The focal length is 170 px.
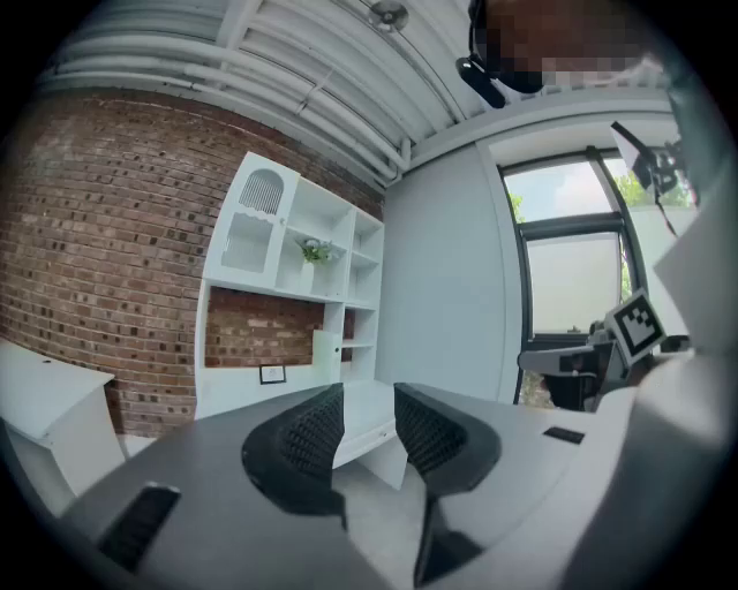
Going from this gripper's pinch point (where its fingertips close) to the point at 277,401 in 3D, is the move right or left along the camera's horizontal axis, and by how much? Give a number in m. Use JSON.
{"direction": "left", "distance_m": 0.058}

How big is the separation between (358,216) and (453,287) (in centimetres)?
86.0

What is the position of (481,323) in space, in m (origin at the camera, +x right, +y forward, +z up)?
(0.737, 1.010, -0.177)

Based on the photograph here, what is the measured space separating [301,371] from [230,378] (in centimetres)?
43.1

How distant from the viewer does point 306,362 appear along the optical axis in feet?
3.780

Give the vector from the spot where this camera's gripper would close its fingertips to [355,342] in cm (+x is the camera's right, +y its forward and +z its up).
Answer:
(-9.3, 105.9, -26.8)

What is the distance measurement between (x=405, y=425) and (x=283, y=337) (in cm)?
113.4

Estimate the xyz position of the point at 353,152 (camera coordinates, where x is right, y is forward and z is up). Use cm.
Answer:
(-13.2, 131.0, 130.2)

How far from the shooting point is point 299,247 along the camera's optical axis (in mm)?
1027

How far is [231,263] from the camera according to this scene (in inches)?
24.11

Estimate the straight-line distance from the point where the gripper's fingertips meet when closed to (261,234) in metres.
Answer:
0.838

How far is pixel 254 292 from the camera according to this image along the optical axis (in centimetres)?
85.0

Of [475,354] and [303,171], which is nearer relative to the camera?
[475,354]

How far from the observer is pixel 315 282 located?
3.752ft

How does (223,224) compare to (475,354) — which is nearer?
(223,224)

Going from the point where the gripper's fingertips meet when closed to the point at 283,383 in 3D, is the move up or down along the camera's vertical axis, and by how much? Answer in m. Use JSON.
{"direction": "down", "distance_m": 0.462}

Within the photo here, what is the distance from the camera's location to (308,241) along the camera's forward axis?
0.903m

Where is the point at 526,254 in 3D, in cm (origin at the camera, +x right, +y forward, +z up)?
(122.3, 105.2, 32.6)

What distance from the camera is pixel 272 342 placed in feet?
3.295

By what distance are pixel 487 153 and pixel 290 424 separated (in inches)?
74.68

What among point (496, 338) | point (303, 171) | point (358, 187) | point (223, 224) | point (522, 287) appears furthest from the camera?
point (358, 187)

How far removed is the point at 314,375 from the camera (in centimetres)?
104.7

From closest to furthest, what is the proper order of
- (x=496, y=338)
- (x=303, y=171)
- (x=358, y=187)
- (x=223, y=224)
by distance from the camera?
(x=223, y=224) → (x=496, y=338) → (x=303, y=171) → (x=358, y=187)

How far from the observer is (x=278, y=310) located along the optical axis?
3.423 feet

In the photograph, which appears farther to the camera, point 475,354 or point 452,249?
point 452,249

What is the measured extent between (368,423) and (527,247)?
5.310ft

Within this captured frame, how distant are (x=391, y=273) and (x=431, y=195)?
32.54 inches
